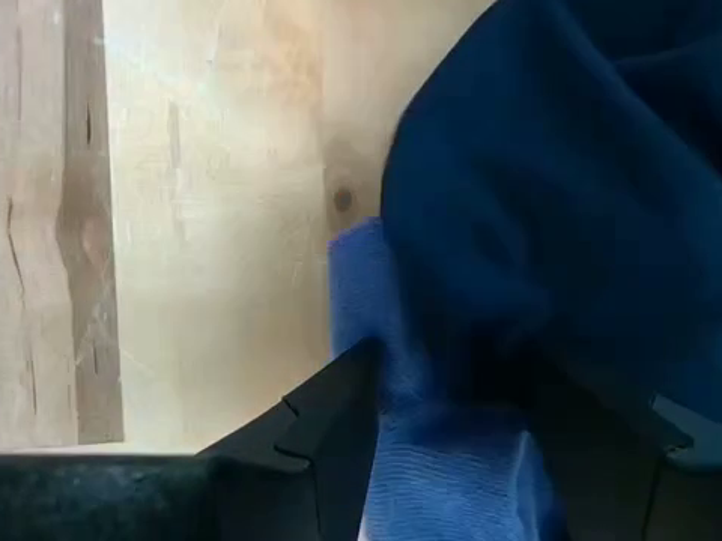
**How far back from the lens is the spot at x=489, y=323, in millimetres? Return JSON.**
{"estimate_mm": 99}

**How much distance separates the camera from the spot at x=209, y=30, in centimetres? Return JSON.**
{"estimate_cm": 10.8}

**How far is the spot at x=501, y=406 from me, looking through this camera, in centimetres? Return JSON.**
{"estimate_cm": 9.9}

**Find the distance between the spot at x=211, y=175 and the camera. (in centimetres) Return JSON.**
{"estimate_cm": 11.0}

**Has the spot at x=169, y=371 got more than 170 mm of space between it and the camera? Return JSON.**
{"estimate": false}

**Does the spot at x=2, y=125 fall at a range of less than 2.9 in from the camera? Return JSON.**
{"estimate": false}

